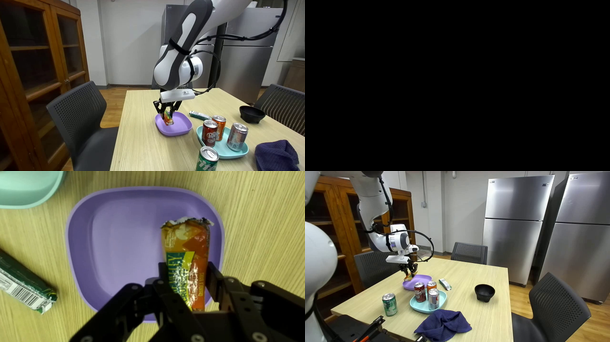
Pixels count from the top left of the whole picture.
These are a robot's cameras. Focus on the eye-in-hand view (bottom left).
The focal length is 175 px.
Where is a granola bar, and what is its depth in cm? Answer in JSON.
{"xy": [184, 238], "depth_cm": 15.2}
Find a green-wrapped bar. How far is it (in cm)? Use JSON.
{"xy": [25, 281], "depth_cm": 24.9}
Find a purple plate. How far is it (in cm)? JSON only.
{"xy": [123, 239], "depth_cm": 23.7}
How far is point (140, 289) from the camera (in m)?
0.118
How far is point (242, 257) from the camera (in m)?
0.241
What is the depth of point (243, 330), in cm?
7.5
